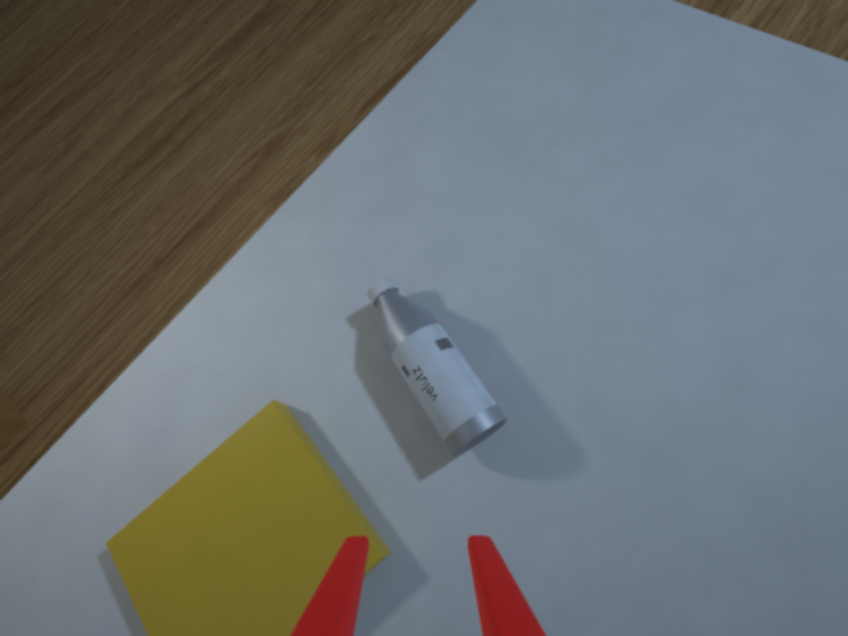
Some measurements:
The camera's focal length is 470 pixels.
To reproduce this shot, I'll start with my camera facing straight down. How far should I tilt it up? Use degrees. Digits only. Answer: 22
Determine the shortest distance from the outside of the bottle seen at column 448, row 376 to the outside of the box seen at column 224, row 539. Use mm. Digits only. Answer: 100
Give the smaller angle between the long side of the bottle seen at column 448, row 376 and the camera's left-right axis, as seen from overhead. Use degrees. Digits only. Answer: 58
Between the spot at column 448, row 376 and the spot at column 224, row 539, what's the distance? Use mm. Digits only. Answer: 252
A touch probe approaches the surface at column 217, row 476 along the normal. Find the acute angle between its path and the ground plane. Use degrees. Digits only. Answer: 90
